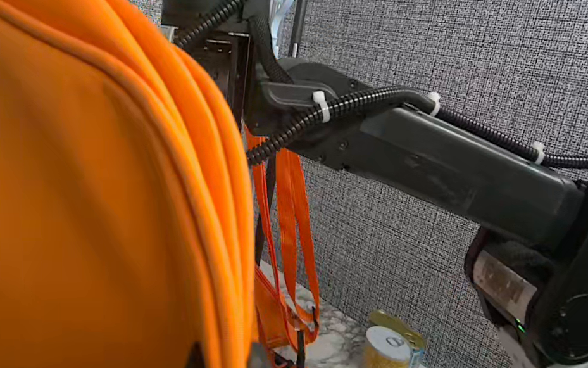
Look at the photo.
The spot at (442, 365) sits 90.7 cm from the camera.
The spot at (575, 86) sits 72.9 cm from the camera.
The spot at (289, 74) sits 26.6 cm from the camera.
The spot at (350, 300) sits 99.5 cm from the camera.
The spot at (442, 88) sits 82.9 cm from the camera.
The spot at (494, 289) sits 36.9 cm from the camera.
